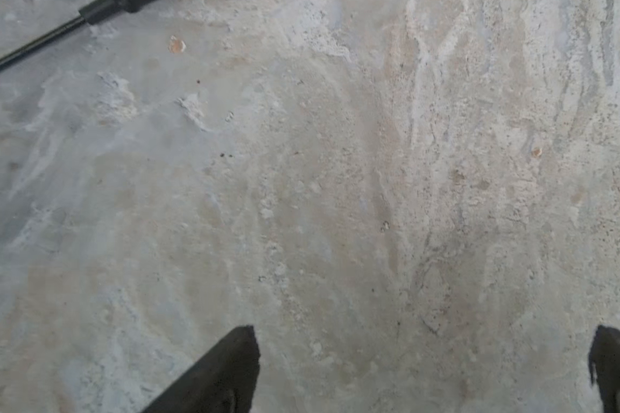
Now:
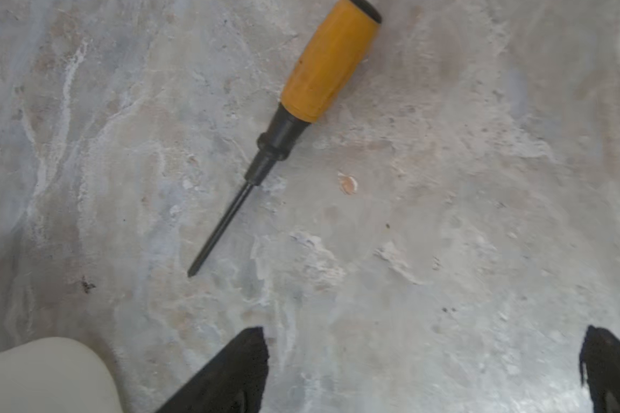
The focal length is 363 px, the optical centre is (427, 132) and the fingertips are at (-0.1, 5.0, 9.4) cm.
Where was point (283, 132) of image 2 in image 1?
out of view
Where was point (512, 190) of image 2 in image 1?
[312, 74]
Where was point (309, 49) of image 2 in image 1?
out of view
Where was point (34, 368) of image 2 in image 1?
out of view
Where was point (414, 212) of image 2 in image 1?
[227, 75]
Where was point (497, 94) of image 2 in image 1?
[322, 13]
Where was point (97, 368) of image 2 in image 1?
out of view
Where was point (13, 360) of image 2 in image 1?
out of view
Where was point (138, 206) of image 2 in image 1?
out of view
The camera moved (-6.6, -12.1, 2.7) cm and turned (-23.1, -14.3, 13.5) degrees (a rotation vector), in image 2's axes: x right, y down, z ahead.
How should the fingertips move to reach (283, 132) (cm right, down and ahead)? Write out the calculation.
In image 1: out of view, so can't triangulate
Depth by eye ≈ 16.9 cm
Right of the camera = (x - centre x) · depth / focal length = (283 - 427) · 16.9 / 363 = -6.7 cm
Down from the camera = (y - centre y) · depth / focal length = (132 - 132) · 16.9 / 363 = 0.0 cm
Offset = (right, down, depth) - fingertips = (-6.7, 0.0, 16.9) - (-0.1, 5.0, 9.4) = (-6.6, -5.0, 7.5) cm
Is that point where the fingertips would close? no
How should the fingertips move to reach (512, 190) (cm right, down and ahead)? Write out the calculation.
In image 1: (312, 74)
Lens distortion: small
Corrected for the turn = (312, 74) rotated by (23.1, 14.3, -13.5) degrees = (368, -65)
Parallax in y = -65 - 190 = -255 px
Pixels from centre = -65 - 132 = -197 px
Depth = (focal length · move down - pixels from centre · move ahead) / parallax = (363 · (-12.1) - (-197) · 2.7) / (-255) = (-4392.3 - (-531.9)) / (-255) = -3860.4 / (-255) = 15.1 cm
Right of the camera = (x - centre x) · depth / focal length = (512 - 427) · 15.1 / 363 = 3.5 cm
Down from the camera = (y - centre y) · depth / focal length = (190 - 132) · 15.1 / 363 = 2.4 cm
Offset = (right, down, depth) - fingertips = (3.5, 2.4, 15.1) - (-0.1, 5.0, 9.4) = (3.6, -2.6, 5.7) cm
Is that point where the fingertips would close? no
